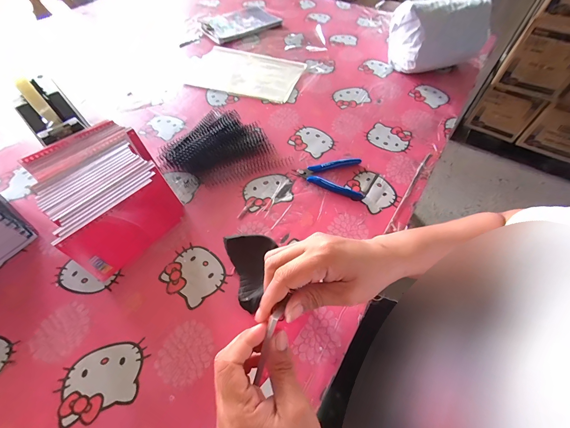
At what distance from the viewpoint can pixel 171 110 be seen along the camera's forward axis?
563 millimetres

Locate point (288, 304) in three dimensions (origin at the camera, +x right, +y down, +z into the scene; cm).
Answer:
(0.2, 7.0, 20.5)

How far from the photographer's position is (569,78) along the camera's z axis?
125.5 cm

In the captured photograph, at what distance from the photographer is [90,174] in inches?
14.41

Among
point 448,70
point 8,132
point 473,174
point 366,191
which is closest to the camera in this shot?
point 366,191

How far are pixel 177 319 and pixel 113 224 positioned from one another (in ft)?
0.483

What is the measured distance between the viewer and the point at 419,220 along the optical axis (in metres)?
1.416

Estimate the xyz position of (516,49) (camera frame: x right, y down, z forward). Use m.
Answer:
(1.155, -0.818, 1.316)

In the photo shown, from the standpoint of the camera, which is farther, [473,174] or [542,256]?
[473,174]

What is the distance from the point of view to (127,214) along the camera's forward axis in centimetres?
35.1

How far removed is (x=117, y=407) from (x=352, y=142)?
0.513 meters

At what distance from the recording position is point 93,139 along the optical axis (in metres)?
0.398

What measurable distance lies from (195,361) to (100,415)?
0.103 m

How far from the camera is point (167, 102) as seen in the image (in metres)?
0.579

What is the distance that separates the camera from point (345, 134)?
20.56 inches

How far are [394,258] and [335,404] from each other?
226 mm

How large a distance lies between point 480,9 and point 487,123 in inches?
50.72

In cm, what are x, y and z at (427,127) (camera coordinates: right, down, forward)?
(28.3, -17.2, 52.5)

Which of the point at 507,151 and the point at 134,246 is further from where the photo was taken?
the point at 507,151

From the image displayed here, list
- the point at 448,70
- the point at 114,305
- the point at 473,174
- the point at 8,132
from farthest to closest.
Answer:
the point at 473,174, the point at 448,70, the point at 8,132, the point at 114,305

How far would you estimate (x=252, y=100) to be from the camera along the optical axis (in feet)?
1.890

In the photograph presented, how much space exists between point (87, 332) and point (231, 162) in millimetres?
317

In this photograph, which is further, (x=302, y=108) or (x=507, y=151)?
(x=507, y=151)
